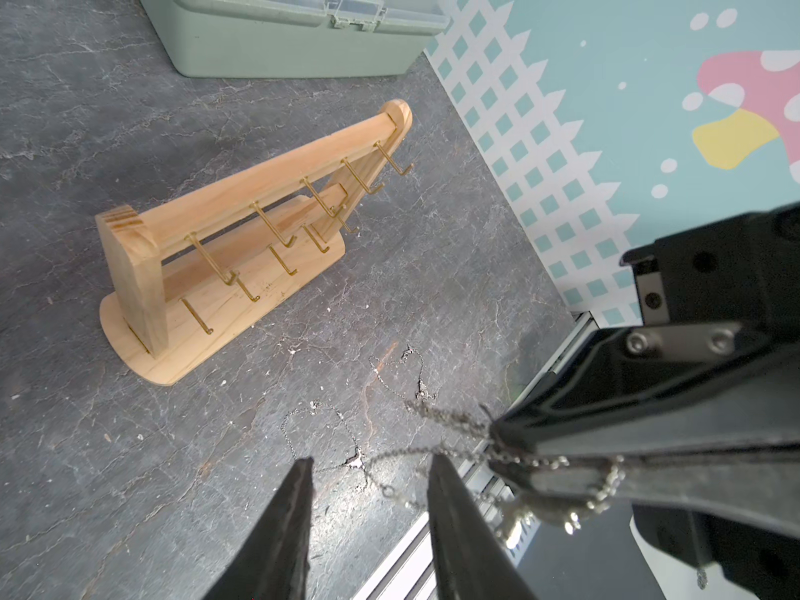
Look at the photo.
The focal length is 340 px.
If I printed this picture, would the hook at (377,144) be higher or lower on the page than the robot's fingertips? higher
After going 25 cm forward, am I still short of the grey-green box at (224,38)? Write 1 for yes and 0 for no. 1
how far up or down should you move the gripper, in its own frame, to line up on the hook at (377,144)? 65 mm up
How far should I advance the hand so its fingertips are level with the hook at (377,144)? 222 mm
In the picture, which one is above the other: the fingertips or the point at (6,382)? the point at (6,382)
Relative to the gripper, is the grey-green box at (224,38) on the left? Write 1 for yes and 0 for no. 1
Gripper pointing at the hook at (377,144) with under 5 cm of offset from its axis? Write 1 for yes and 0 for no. 0
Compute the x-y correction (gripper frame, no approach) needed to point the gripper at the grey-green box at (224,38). 158 mm to the left; 153 mm up
